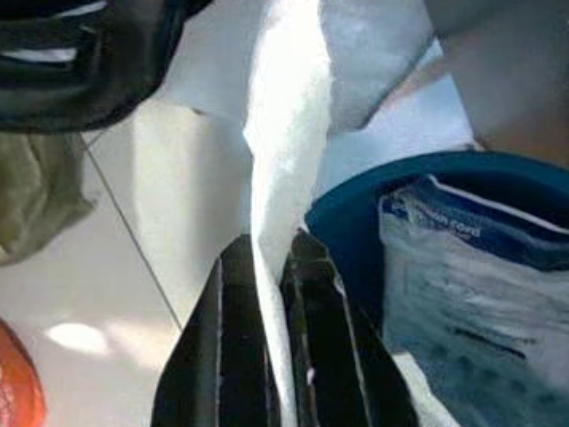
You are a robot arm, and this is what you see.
> Is the spot at x=64, y=158 or is the spot at x=394, y=387 the farther one from the camera?
Given the spot at x=64, y=158 and the spot at x=394, y=387, the farther one from the lens is the spot at x=64, y=158.
> What's the distance from my viewpoint to the spot at x=3, y=215 (mm)? No need to be exact.
From the lens, the spot at x=3, y=215 is about 669 millimeters away.
> Quick one: depth of the spot at x=193, y=133 (mm)? No need to be exact.
In camera coordinates, the spot at x=193, y=133 has a depth of 909 millimeters.
> Let me know the depth of the spot at x=11, y=379. Report lengths in mm. No need to be exact.
The spot at x=11, y=379 lies at roughly 854 millimeters from the camera.
> is the spot at x=98, y=395 more distant from the lens than the spot at x=557, y=298
Answer yes or no.
Yes
> What's the spatial distance between the spot at x=98, y=395 and the spot at x=64, y=158 (mm)? No need to be exact.
A string stretched from the spot at x=98, y=395 to the spot at x=64, y=158 would measure 340 millimeters.
